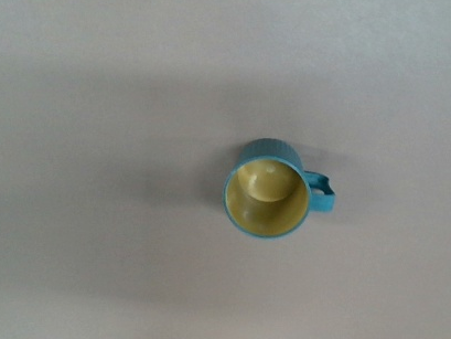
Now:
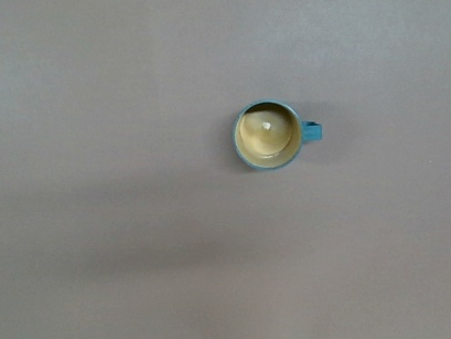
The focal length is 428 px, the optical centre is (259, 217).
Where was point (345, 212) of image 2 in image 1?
[341, 279]
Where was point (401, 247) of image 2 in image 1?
[395, 326]
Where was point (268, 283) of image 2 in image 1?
[238, 334]
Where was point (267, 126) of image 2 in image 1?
[270, 169]
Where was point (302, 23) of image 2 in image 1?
[338, 55]
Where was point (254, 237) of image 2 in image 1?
[231, 285]
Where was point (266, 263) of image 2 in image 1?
[240, 314]
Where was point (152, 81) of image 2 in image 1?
[141, 87]
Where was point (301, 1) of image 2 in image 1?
[342, 27]
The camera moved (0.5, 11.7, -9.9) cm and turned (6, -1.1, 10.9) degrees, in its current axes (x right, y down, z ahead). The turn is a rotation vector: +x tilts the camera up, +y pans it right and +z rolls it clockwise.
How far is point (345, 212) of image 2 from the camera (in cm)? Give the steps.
In image 1: (341, 279)
Lens distortion: small
With the camera's turn undone = (341, 279) rotated by (-6, 1.1, -10.9) degrees = (366, 308)
Disparity in y = 308 − 212 = 96 px
Pixels from centre = 308 − 217 = 91 px
Depth = (focal length × move down − pixels from centre × move ahead) / disparity = (428 × 11.7 − 91 × (-9.9)) / 96 = (5007.6 − (-900.9)) / 96 = 5908.5 / 96 = 61.5 cm
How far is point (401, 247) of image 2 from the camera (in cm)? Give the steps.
In image 1: (395, 326)
Lens distortion: small
With the camera's turn undone = (395, 326) rotated by (-6, 1.1, -10.9) degrees = (432, 346)
Disparity in y = 346 − 247 = 99 px
Pixels from centre = 346 − 217 = 129 px
Depth = (focal length × move down − pixels from centre × move ahead) / disparity = (428 × 11.7 − 129 × (-9.9)) / 99 = (5007.6 − (-1277.1)) / 99 = 6284.7 / 99 = 63.5 cm
